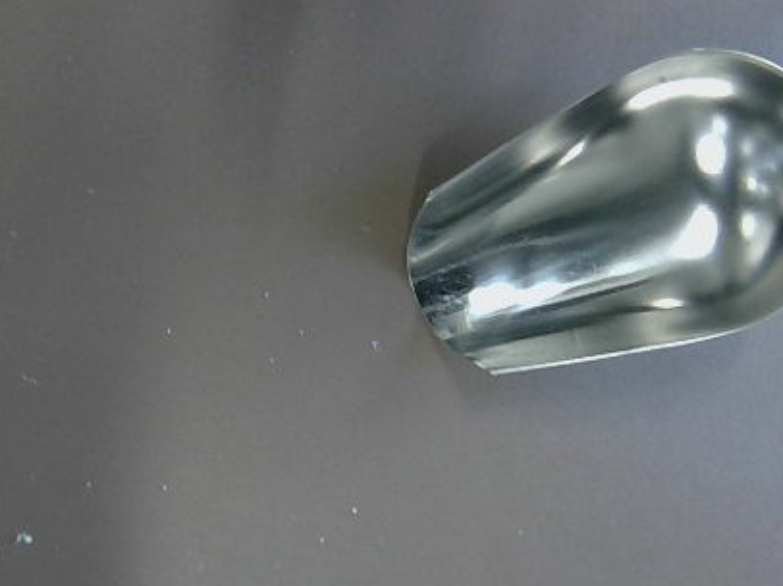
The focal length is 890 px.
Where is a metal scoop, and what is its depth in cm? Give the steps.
Position in the image: (666, 211)
Opposite edges: (635, 72), (770, 312)
Size in the image = √((770 − 635)² + (312 − 72)²) = 275 px
Real size ≈ 9.6 cm
Distance = focal length × real size / size in the image = 890 × 9.6 / 275 = 31.1 cm
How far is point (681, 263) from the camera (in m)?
0.315
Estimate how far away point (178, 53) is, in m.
0.317
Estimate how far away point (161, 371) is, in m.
0.322
